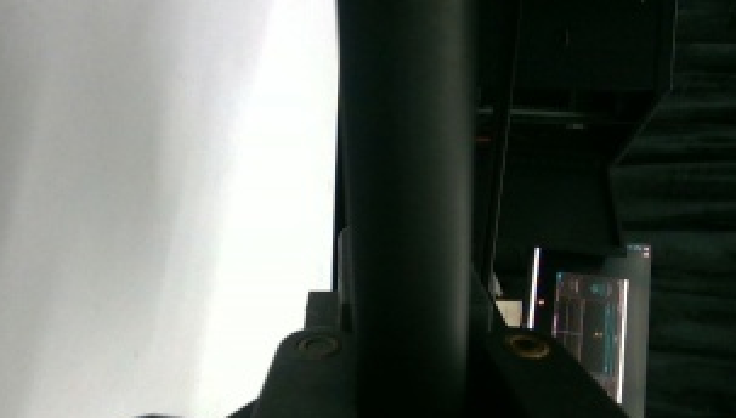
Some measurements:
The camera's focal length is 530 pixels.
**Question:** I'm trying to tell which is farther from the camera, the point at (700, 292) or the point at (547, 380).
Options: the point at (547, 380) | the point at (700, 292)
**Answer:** the point at (700, 292)

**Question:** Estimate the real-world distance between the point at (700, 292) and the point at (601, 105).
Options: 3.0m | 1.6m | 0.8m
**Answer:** 0.8m

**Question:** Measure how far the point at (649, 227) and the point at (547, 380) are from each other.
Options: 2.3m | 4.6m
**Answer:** 2.3m

